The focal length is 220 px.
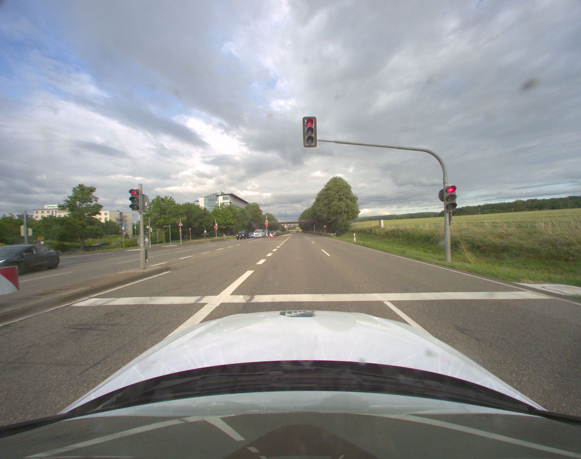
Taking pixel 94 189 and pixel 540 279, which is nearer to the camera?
pixel 540 279

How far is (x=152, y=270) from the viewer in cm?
792

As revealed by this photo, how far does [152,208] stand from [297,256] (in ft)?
167

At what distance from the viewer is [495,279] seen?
6230 mm

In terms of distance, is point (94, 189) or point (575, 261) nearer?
point (575, 261)

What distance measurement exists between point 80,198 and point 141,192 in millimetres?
47680

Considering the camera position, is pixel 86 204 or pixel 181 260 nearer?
pixel 181 260

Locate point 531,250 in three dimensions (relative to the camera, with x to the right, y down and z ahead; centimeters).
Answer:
(1023, 95, 938)

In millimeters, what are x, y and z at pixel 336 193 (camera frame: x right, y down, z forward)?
(9067, -7550, 47315)

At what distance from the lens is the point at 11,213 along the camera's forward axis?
131ft

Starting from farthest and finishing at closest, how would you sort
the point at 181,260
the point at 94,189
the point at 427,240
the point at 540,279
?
the point at 94,189
the point at 427,240
the point at 181,260
the point at 540,279

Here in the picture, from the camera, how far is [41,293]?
17.6 feet

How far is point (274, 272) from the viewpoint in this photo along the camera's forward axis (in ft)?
25.4

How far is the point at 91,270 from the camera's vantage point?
10389 millimetres

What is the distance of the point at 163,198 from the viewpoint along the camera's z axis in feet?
169

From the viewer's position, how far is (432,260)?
9900mm

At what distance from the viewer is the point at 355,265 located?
9198mm

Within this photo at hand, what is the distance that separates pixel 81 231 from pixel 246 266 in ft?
163

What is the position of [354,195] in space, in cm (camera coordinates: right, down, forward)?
(1338, -718, 4839)

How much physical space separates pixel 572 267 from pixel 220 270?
12691 millimetres

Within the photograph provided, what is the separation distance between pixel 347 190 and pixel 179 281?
46.8 m

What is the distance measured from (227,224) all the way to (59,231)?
1649 inches

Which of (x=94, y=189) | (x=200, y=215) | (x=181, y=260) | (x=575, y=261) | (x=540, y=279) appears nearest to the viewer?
(x=540, y=279)
